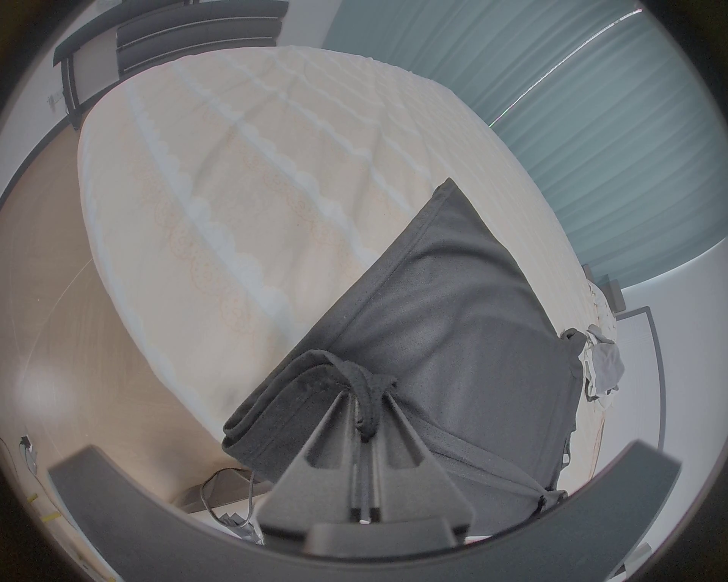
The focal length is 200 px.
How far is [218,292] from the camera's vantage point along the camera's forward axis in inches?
3.74

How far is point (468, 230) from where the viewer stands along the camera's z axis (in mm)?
207

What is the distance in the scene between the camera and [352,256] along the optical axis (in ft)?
0.458

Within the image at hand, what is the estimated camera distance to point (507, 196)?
365mm

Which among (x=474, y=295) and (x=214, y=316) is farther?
(x=474, y=295)

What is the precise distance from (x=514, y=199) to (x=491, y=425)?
20.12 inches

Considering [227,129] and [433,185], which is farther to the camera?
[433,185]

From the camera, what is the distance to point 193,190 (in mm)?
99

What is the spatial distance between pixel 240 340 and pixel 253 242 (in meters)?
0.059

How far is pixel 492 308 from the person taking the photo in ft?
0.628

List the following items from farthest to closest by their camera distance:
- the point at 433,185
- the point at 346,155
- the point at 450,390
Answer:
the point at 433,185 → the point at 346,155 → the point at 450,390

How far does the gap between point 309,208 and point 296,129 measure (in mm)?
106

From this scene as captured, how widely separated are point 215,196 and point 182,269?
0.181 feet

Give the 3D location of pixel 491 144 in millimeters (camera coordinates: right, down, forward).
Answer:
(469, -537, 531)

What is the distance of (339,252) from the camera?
13.5 cm

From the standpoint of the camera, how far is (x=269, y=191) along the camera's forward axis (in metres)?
0.124

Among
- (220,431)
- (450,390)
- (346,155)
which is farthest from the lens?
(346,155)

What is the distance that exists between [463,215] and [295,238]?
0.194m

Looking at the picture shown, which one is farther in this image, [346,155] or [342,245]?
[346,155]

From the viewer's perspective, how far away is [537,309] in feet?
0.832

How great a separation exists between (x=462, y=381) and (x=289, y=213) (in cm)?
18.7

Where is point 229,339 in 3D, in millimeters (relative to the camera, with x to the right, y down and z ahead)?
(-72, 26, 92)

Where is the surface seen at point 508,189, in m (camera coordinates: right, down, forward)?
(0.366, -0.257, 0.391)
